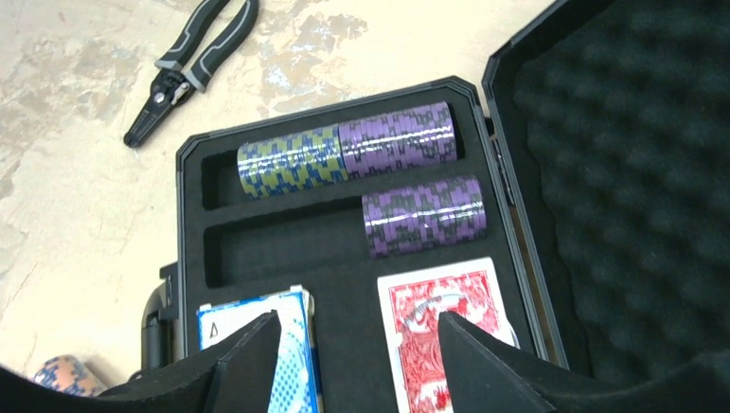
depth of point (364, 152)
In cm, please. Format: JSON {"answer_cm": 24.9}
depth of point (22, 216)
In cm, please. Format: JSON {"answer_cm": 35.6}
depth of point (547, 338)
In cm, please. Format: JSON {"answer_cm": 21.7}
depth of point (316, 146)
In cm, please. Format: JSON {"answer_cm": 25.2}
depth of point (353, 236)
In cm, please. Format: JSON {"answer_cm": 26.9}
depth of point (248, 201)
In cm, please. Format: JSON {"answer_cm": 28.2}
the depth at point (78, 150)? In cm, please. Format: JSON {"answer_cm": 36.7}
